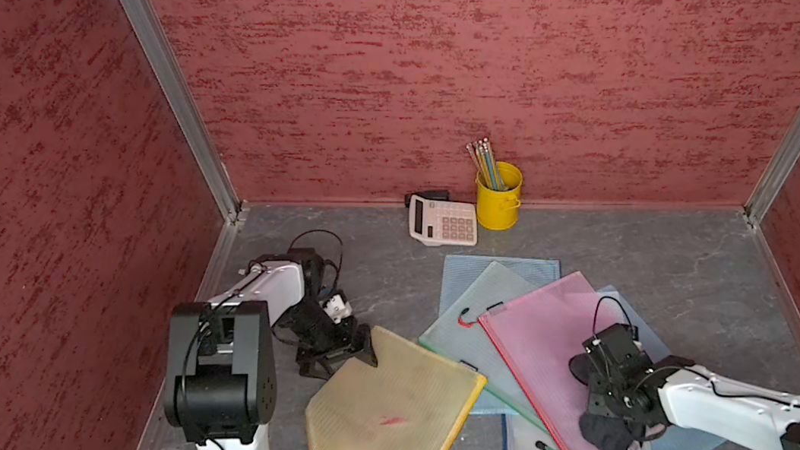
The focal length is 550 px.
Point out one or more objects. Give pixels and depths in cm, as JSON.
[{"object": "coloured pencils bundle", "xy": [481, 150], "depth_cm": 109.7}, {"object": "pink desk calculator", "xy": [437, 219], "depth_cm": 117.7}, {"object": "yellow pen cup", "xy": [497, 211], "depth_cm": 115.9}]
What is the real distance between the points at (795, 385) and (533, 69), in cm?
72.6
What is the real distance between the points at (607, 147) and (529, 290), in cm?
33.9
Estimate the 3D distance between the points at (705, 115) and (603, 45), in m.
0.270
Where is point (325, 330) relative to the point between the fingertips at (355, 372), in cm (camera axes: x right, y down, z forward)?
-2.6, -8.6, -10.1
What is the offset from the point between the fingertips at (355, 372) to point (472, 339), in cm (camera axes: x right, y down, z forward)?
20.3, -4.9, 5.7
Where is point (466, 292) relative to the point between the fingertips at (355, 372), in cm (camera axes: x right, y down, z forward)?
19.1, -13.1, 12.3
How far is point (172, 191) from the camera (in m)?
1.041
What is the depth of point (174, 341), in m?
0.548
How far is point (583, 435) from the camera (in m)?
0.892
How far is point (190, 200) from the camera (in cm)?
111.3
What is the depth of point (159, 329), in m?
1.005
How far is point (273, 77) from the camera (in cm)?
101.5
